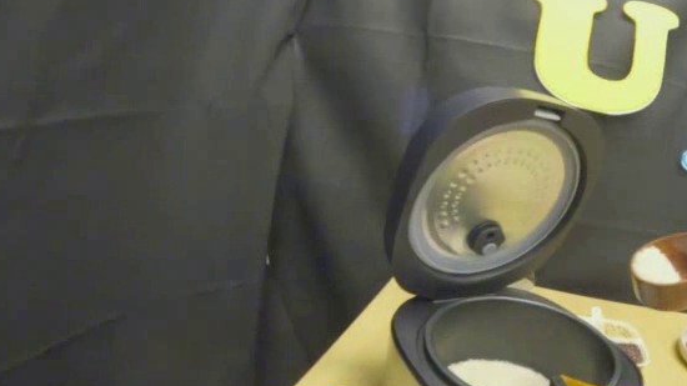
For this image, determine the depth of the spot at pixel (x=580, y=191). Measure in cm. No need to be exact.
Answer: 41 centimetres.
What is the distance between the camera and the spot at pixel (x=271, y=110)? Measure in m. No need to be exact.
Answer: 0.86 metres.
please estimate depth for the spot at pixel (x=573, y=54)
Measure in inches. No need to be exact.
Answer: 28 inches.
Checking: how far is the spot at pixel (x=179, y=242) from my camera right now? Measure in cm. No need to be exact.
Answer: 73 centimetres.
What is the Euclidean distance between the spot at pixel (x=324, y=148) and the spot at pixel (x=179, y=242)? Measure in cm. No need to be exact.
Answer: 40 centimetres.
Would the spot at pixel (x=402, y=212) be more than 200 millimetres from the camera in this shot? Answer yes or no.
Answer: Yes.
